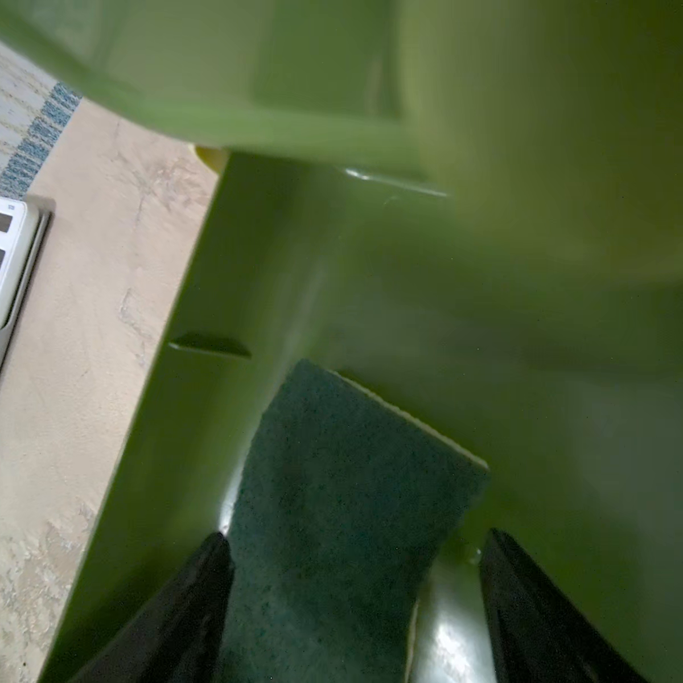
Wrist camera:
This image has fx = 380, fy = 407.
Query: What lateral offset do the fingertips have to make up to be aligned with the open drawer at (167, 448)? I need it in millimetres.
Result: left 66 millimeters
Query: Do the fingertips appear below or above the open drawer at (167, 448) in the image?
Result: below
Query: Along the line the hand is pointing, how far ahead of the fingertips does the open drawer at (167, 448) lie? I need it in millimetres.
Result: 39 millimeters
